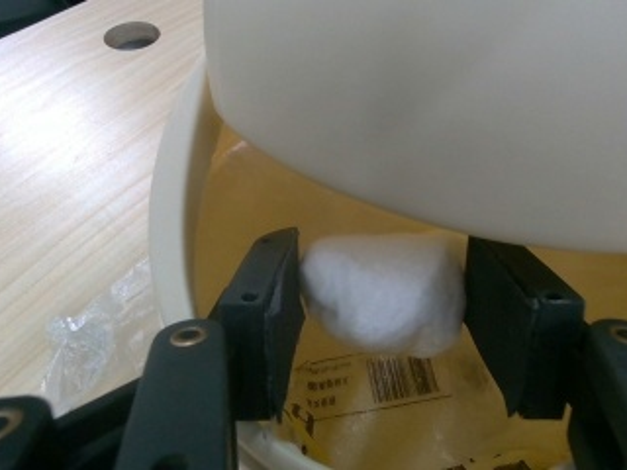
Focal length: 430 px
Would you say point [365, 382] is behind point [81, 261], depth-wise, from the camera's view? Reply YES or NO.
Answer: NO
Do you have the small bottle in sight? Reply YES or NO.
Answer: NO
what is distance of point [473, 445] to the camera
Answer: 19.9 cm
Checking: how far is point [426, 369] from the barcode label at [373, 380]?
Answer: 3.0 cm
